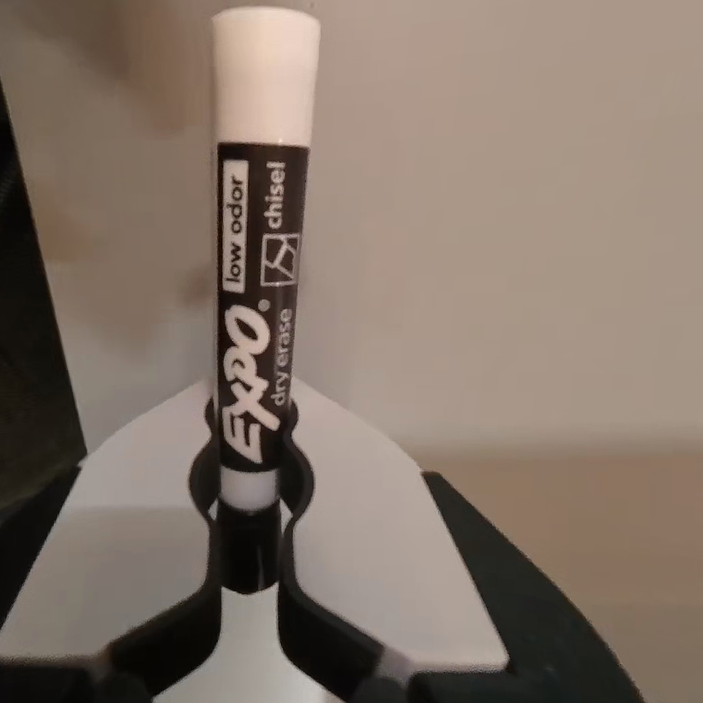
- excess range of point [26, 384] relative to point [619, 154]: 2 inches.
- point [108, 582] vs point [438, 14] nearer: Point [108, 582].
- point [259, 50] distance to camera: 3 inches.
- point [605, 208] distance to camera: 7 inches.
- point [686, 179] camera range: 7 inches.
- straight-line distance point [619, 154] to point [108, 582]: 7 inches.
